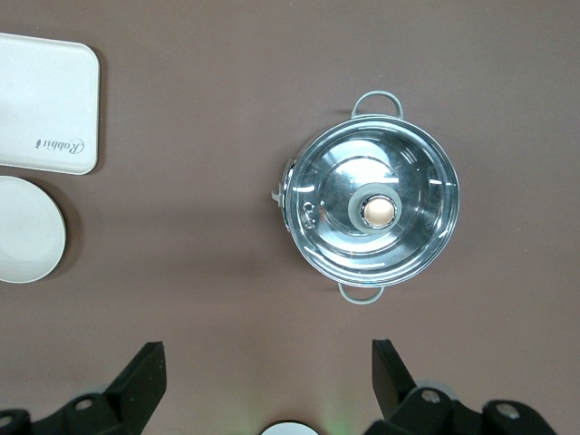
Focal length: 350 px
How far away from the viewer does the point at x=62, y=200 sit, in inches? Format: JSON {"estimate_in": 25.1}
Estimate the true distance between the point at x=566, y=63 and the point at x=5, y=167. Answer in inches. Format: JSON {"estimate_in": 38.5}
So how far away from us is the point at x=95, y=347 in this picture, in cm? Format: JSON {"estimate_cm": 69.1}
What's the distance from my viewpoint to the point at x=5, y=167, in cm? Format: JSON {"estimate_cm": 62.8}
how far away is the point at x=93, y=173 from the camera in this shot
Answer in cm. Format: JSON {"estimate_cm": 62.7}
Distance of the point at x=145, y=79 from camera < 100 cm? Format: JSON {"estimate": true}
